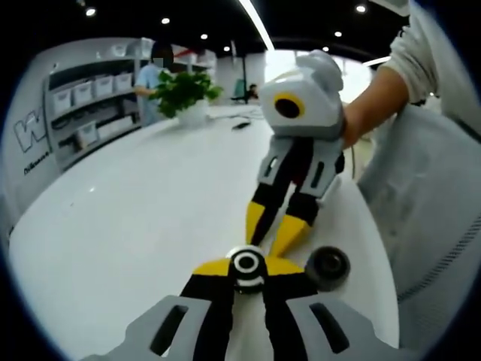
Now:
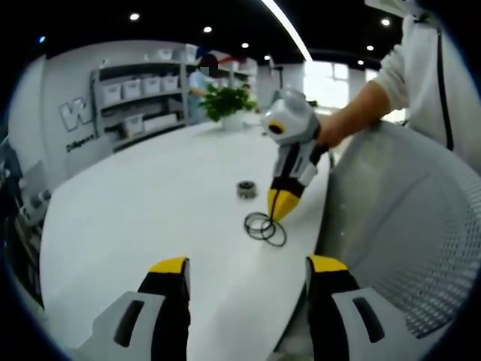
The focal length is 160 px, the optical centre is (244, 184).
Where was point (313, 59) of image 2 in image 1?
[276, 48]
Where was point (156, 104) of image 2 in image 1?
[111, 107]
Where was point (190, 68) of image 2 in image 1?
[144, 63]
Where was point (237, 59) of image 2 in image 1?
[195, 51]
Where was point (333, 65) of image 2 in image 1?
[296, 53]
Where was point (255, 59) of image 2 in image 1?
[213, 51]
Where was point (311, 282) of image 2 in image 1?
on the gripper
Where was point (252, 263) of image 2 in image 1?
out of view
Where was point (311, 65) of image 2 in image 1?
[273, 54]
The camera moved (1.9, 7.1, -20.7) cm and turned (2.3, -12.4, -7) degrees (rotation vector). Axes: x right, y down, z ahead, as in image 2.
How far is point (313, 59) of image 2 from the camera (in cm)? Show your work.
In image 1: (276, 48)
Lens distortion: too large to triangulate
Depth: about 375.8 cm
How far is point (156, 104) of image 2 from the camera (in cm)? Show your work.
In image 1: (111, 107)
Lens distortion: too large to triangulate
Depth: about 235.2 cm
